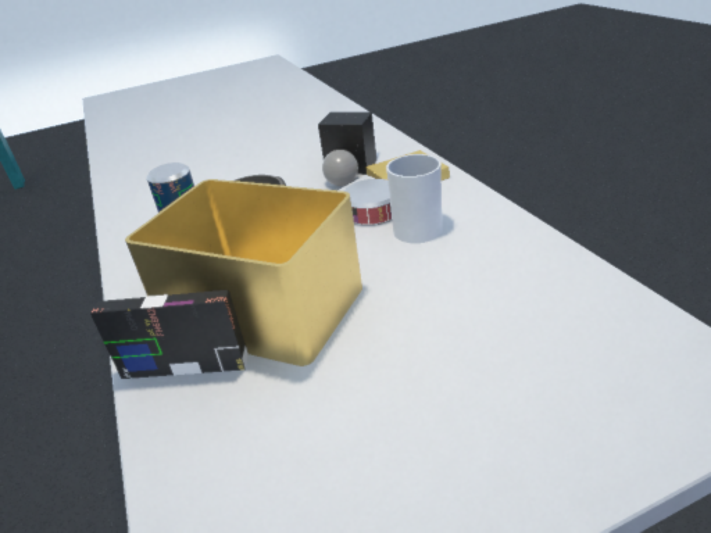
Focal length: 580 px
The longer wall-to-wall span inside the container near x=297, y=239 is 19.1 centimetres.
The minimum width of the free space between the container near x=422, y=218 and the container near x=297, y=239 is 10.3 centimetres.
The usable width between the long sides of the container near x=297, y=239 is 14.1 centimetres.
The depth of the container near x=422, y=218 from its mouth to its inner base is 9.4 centimetres.
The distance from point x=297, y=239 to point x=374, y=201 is 14.8 centimetres.
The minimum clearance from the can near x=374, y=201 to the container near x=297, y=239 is 12.5 centimetres.
